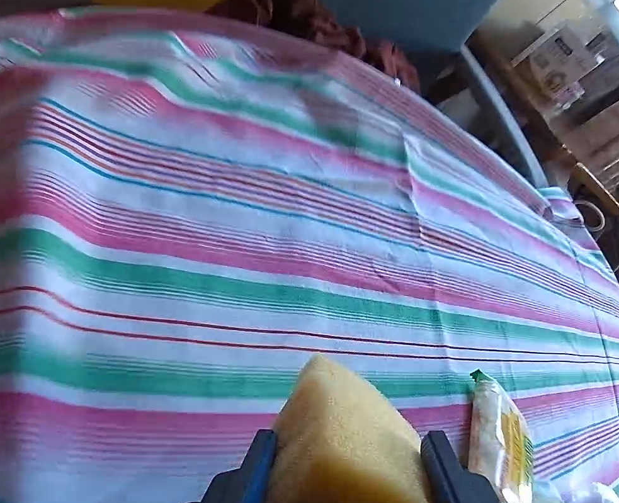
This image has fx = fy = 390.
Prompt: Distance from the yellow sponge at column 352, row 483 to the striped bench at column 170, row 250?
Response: Looks like 13.4 cm.

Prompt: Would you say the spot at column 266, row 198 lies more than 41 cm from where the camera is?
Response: nope

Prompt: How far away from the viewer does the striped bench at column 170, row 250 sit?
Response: About 17.4 cm from the camera.

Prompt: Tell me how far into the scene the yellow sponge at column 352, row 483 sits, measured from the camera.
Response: Approximately 7.8 cm.

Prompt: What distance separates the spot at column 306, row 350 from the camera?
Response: I'd say 18.2 cm.

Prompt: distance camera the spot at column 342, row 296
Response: Close to 21.1 cm.

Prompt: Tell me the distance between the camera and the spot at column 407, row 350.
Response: 21.4 cm, roughly.

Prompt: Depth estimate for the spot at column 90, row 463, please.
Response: Roughly 10.9 cm from the viewpoint.

